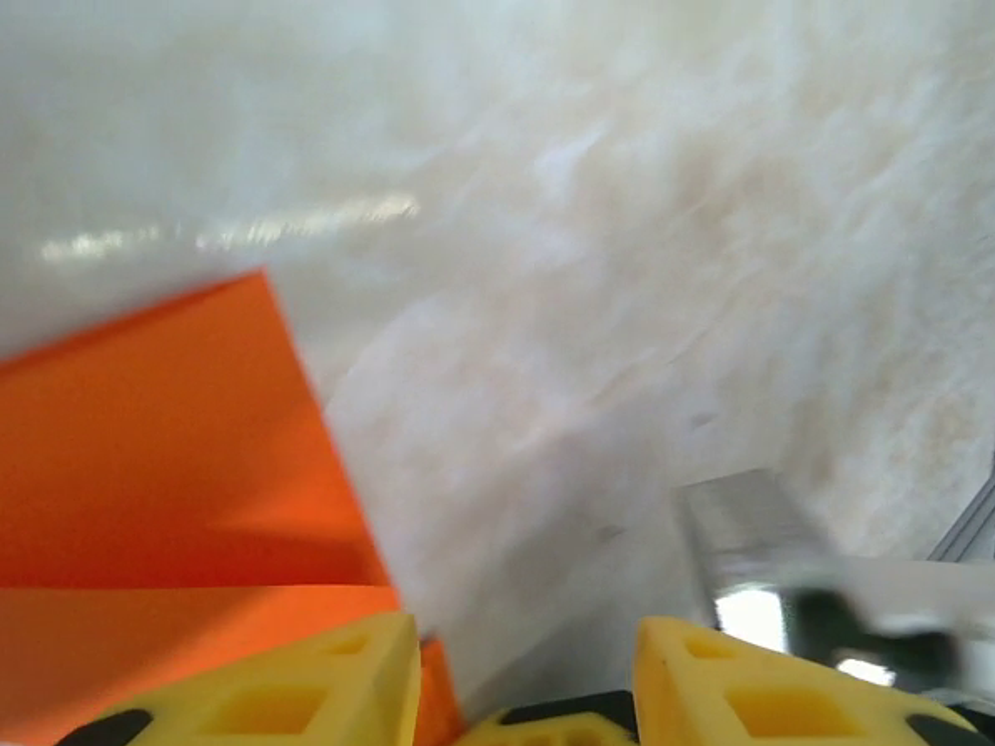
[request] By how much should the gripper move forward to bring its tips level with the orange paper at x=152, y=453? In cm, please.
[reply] 2.5cm.
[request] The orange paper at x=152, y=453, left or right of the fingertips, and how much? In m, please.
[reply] 0.063m left.
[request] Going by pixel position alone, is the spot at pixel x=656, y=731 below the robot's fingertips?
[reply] Yes.
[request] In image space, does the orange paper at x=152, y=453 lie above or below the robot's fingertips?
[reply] Above.
